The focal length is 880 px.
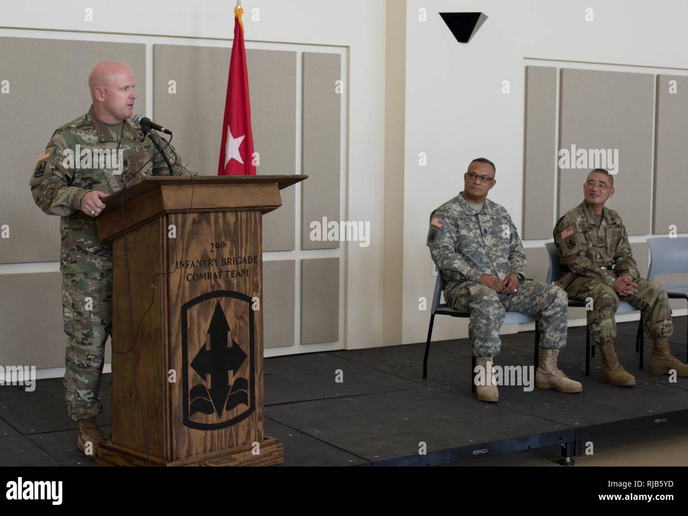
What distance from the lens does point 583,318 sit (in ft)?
22.2

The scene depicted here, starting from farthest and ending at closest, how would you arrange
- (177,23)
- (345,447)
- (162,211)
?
1. (177,23)
2. (345,447)
3. (162,211)

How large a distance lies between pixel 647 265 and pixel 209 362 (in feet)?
15.9

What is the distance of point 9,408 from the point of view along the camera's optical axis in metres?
4.29

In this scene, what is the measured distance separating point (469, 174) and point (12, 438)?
267cm

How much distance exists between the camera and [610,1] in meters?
6.65

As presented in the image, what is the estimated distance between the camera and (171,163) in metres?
3.56

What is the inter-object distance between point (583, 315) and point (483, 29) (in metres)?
2.31

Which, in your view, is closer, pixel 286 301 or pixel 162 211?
pixel 162 211

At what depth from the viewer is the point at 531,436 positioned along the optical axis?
3.88 meters

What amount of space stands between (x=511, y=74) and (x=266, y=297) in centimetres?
235

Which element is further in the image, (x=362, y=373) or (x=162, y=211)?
(x=362, y=373)

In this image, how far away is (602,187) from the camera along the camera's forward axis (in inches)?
203

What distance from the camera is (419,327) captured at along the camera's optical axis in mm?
6018

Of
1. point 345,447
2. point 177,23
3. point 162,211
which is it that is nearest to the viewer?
point 162,211

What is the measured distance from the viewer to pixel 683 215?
7.22 metres

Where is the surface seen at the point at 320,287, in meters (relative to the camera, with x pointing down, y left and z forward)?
(0.19, 0.16, 5.74)

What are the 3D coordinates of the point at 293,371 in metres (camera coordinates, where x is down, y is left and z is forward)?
(0.67, 0.30, 5.21)

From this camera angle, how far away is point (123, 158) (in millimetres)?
3517

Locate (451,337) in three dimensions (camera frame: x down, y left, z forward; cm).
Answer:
(55, -75, 617)

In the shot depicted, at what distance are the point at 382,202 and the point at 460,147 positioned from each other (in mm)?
672

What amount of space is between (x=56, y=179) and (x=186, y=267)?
703 mm
